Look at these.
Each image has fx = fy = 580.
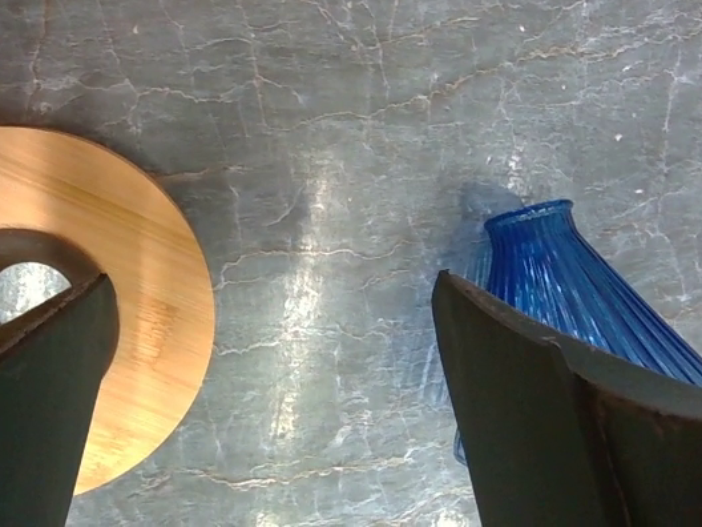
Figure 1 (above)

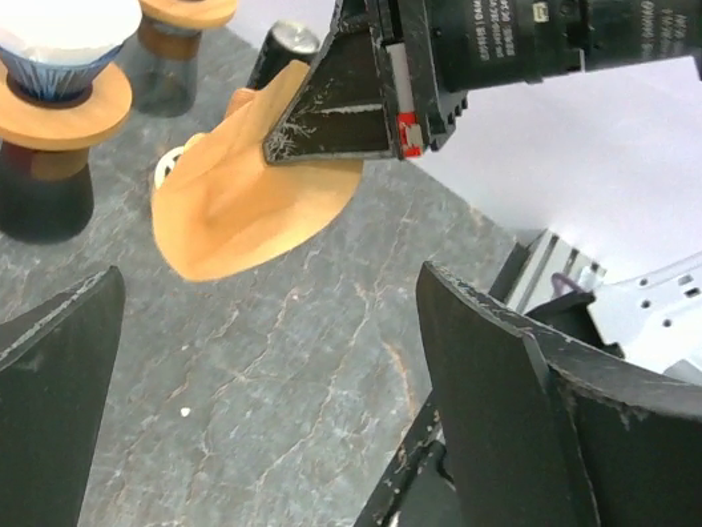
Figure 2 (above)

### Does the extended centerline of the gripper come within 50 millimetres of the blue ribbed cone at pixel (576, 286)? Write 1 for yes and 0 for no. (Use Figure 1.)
0

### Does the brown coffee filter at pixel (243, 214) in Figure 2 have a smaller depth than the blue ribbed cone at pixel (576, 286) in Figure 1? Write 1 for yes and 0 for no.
0

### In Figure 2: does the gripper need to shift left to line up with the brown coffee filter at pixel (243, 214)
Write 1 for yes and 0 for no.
1

